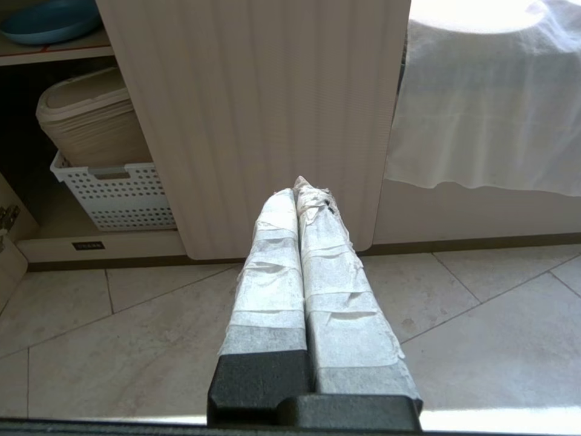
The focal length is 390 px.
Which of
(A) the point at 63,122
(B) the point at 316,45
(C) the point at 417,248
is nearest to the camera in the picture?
(B) the point at 316,45

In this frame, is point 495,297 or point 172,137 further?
point 495,297

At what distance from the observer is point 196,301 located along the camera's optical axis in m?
0.860

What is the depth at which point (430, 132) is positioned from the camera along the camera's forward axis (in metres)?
0.665

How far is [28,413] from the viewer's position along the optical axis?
698 mm

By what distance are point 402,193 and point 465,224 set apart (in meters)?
0.187

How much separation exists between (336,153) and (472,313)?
0.435 meters

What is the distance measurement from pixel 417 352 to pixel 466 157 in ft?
1.225

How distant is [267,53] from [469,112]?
1.124 ft

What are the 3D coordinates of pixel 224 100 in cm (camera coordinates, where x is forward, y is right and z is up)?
(60.5, -10.5, 18.5)

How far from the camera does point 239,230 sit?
81.8cm

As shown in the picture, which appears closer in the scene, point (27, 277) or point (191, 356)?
point (191, 356)

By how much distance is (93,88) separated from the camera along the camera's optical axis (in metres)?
0.734

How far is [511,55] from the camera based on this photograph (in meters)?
0.595

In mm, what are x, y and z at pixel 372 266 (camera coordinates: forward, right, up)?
(898, 186, -111)

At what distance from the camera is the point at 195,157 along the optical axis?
680 millimetres

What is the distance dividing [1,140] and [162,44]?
87.7 centimetres

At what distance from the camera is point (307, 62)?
56.9 cm

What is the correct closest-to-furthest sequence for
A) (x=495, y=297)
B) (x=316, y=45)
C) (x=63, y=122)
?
(x=316, y=45), (x=63, y=122), (x=495, y=297)

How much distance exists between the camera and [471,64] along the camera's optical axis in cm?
59.9

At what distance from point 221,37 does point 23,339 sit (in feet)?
2.496

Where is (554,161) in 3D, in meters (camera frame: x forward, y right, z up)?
(0.726, 0.476, 0.101)
